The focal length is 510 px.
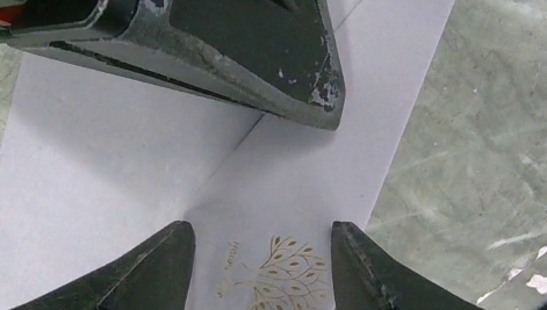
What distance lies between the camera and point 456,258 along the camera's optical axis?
0.526 feet

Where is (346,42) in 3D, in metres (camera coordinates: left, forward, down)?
(-0.021, 0.146, -0.032)

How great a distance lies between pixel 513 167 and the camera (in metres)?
0.16

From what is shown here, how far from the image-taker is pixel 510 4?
0.481ft

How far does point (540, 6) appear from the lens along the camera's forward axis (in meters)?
0.15

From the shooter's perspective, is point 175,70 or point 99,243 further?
point 99,243

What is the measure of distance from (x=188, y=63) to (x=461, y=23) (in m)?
0.10

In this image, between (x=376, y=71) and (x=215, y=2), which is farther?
(x=376, y=71)

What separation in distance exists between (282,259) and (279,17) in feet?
0.25

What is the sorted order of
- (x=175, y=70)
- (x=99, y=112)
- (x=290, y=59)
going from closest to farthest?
1. (x=175, y=70)
2. (x=290, y=59)
3. (x=99, y=112)

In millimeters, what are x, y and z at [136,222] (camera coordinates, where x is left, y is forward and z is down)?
(42, 153, 20)

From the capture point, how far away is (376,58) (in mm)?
148

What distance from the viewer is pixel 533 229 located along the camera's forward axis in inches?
6.29

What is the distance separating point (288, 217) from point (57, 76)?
0.259 feet

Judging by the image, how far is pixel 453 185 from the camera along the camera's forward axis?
0.511ft

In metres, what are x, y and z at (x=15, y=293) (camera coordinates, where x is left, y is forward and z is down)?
(0.080, 0.155, 0.043)

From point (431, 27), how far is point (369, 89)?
0.03 meters

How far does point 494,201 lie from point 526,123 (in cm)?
2.6

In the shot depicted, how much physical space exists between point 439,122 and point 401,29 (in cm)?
3.0

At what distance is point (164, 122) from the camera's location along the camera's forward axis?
0.486 feet

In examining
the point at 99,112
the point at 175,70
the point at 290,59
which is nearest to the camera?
the point at 175,70

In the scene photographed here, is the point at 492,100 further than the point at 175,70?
Yes

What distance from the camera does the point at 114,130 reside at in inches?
5.82
